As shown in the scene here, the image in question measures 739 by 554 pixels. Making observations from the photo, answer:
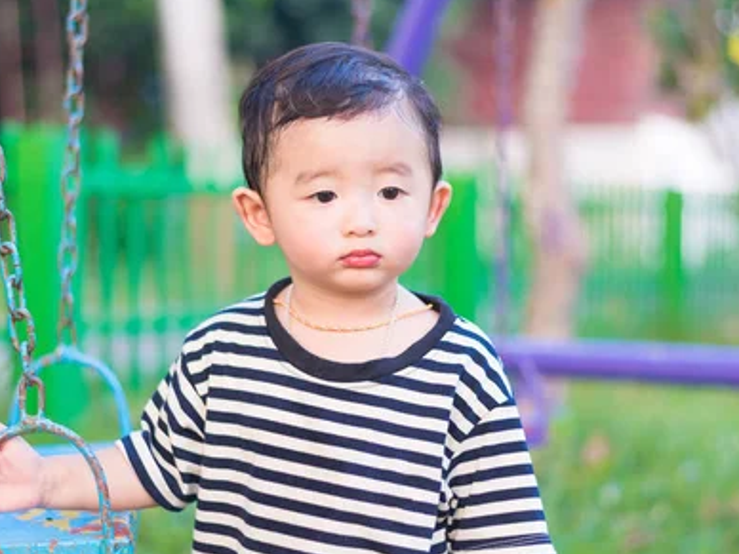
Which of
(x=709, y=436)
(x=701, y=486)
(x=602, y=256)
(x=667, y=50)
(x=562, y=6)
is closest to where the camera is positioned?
(x=701, y=486)

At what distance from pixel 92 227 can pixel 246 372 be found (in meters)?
5.81

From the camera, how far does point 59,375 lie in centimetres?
511

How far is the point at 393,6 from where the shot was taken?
17037mm

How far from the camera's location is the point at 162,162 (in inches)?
243

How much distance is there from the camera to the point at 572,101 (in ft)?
60.8

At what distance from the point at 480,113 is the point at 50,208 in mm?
14776

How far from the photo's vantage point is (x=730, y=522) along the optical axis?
3.94m

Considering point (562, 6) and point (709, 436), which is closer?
point (709, 436)

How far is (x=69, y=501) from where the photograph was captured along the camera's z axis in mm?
1693

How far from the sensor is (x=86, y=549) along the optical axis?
5.00ft

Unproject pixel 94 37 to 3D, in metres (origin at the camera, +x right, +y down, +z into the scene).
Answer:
(-3.31, -2.89, 16.30)

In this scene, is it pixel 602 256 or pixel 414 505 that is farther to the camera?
pixel 602 256

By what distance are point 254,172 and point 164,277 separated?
15.6ft

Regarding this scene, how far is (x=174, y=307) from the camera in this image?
6.26 metres

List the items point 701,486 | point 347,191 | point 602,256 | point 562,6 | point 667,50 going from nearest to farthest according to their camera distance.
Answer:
point 347,191 → point 701,486 → point 562,6 → point 667,50 → point 602,256

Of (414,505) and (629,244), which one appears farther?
(629,244)

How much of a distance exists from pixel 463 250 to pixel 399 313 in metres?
5.27

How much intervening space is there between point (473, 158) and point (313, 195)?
1728 cm

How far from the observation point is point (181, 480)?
1.63 m

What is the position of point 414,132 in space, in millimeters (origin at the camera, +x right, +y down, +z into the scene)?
(49, -159, 1480)

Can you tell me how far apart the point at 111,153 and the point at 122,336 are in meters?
0.81

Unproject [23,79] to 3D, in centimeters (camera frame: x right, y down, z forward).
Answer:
(-434, -249, 1698)
